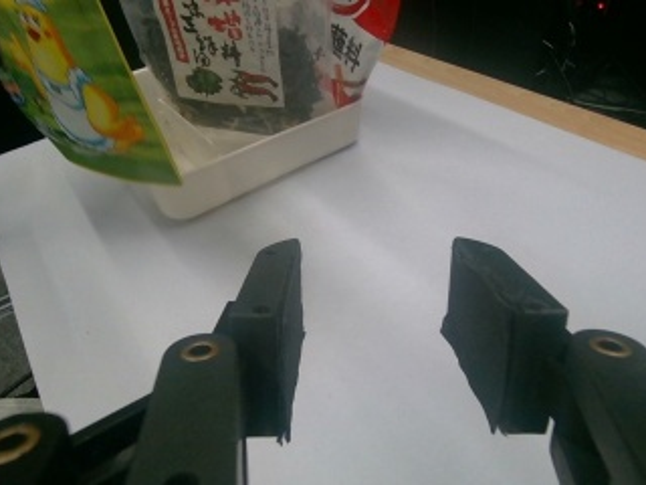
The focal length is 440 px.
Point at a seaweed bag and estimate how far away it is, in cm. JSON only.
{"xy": [233, 55], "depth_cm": 36.0}
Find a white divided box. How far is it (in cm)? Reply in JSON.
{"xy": [231, 162], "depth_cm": 37.4}
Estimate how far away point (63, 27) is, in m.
0.20
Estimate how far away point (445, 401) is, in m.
0.25
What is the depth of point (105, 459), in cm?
6.2
